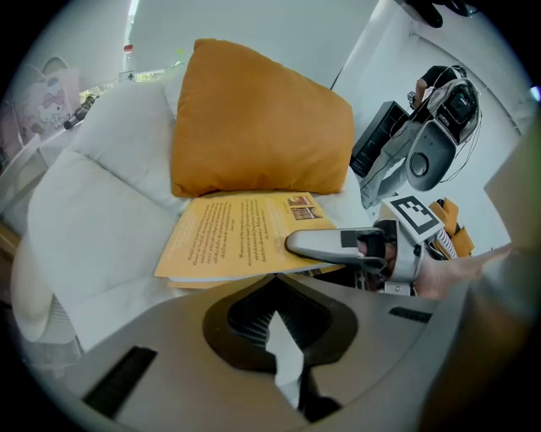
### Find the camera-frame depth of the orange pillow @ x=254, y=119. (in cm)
Around 20.8 cm.

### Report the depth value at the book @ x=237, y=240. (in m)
Somewhere near 0.160 m.

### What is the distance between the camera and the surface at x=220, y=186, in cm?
It's roughly 25.4 cm from the lens.

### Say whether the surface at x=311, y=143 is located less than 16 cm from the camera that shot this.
no

